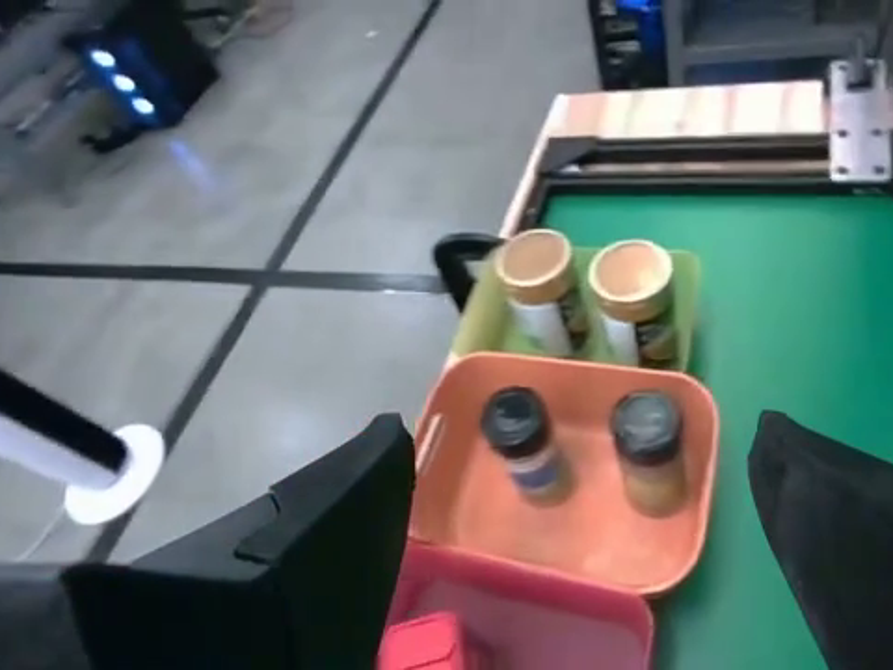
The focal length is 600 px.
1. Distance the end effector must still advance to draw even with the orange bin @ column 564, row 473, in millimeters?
Roughly 282 mm.
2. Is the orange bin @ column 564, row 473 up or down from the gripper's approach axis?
Down.
